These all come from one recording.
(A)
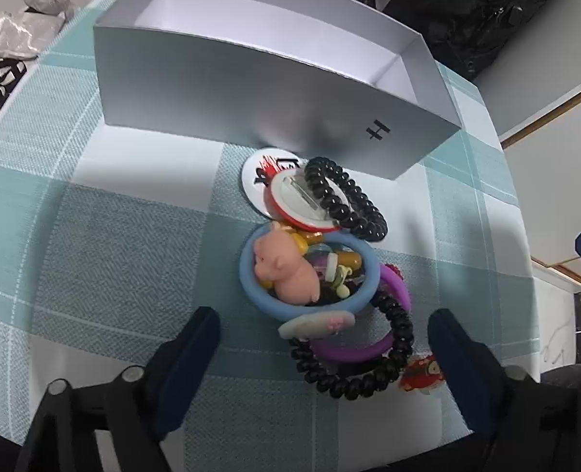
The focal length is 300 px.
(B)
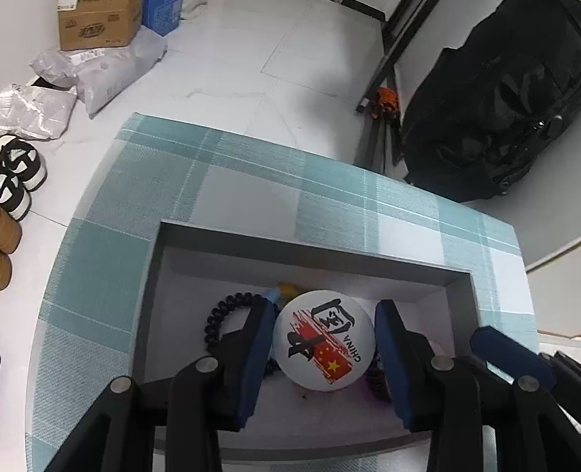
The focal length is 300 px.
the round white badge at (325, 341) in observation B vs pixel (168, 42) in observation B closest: the round white badge at (325, 341) in observation B
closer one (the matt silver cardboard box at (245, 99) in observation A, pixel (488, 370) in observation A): pixel (488, 370) in observation A
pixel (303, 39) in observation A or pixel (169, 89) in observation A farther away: pixel (303, 39) in observation A
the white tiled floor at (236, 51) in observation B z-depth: 101.2 centimeters
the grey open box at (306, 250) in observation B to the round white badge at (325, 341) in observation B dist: 4.8 centimeters
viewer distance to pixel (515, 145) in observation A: 36.7 centimeters
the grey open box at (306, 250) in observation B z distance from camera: 14.3 centimeters
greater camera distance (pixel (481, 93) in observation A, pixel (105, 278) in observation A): pixel (481, 93) in observation A
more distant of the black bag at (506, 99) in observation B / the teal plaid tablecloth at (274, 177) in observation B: the black bag
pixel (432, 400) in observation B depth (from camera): 6.1 centimeters
